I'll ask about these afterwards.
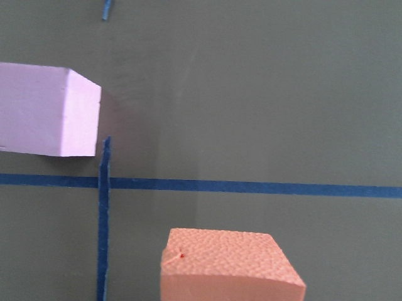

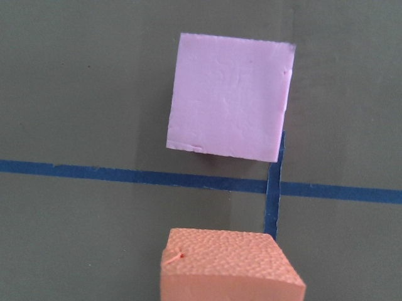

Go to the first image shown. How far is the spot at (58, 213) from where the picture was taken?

The z-distance from the camera to the spot at (58, 213) is 25.5 centimeters.

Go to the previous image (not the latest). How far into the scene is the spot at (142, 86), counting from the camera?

The depth at the spot at (142, 86) is 25.4 centimeters.

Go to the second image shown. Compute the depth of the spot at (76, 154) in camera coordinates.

The spot at (76, 154) lies at roughly 21.1 centimeters from the camera.

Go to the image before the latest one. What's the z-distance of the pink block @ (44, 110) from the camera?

Looking through the camera, the pink block @ (44, 110) is about 19.2 centimeters away.

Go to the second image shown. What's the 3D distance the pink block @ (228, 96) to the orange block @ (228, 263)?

Between the pink block @ (228, 96) and the orange block @ (228, 263), the distance is 7.6 centimeters.

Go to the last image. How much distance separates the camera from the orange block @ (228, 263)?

The estimated depth of the orange block @ (228, 263) from the camera is 11.7 centimeters.

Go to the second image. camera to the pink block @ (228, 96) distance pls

In camera coordinates, the pink block @ (228, 96) has a depth of 14.2 centimeters.

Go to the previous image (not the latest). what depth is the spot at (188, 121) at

The spot at (188, 121) lies at roughly 25.3 centimeters from the camera.

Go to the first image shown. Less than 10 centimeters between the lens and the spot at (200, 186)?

no

